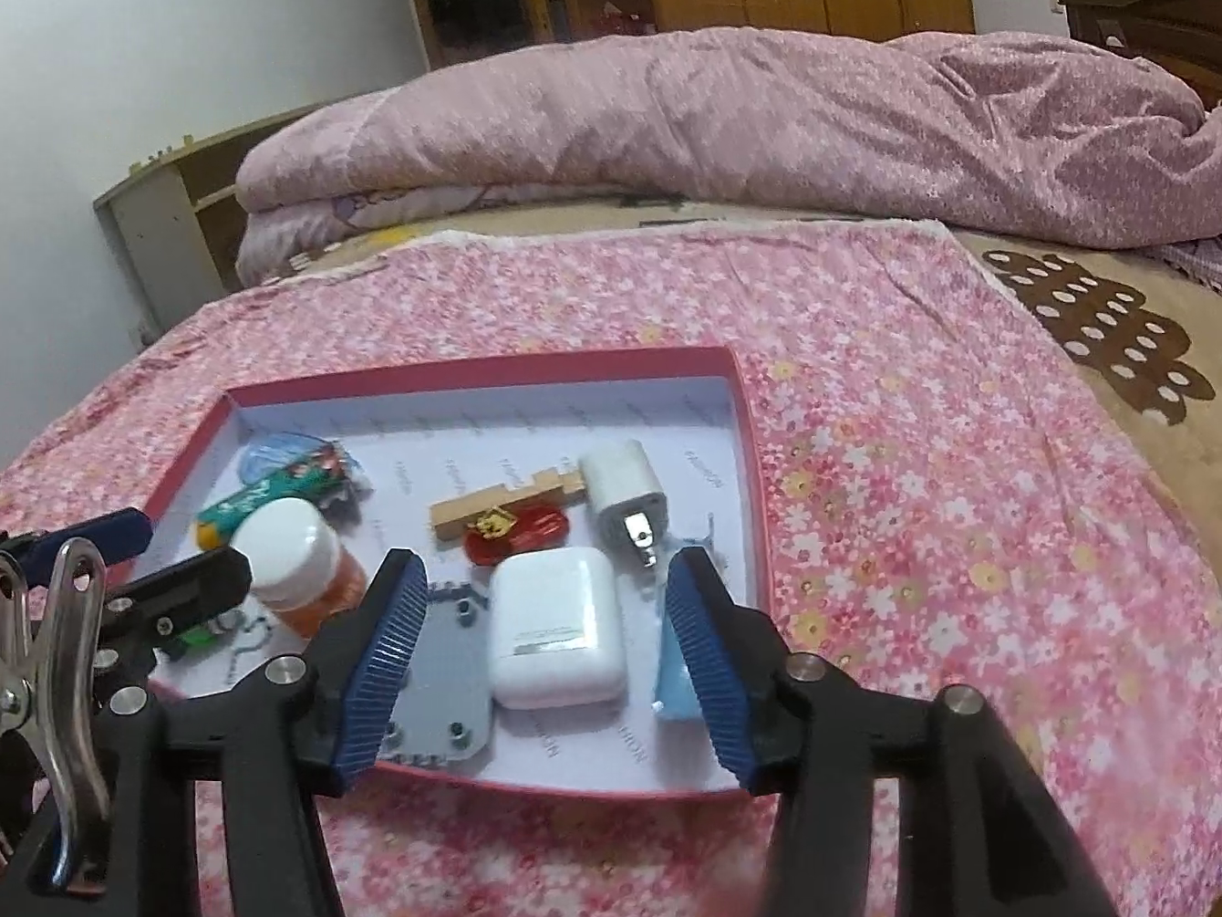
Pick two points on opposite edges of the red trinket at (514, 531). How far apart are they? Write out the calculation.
True size ≈ 4.1 cm
Endpoints: (463, 547), (567, 515)
Size in pixels = √((567 - 463)² + (547 - 515)²) = 109 px
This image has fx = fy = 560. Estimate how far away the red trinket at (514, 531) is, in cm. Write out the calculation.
Distance from the camera = focal length · true size / size in pixels = 560 · 4.1 / 109 = 21.1 cm
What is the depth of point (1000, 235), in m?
0.409
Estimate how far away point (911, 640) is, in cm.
14.1
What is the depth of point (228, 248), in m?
1.301
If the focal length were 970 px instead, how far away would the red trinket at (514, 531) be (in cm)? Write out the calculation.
Distance from the camera = focal length · true size / size in pixels = 970 · 4.1 / 109 = 36.5 cm
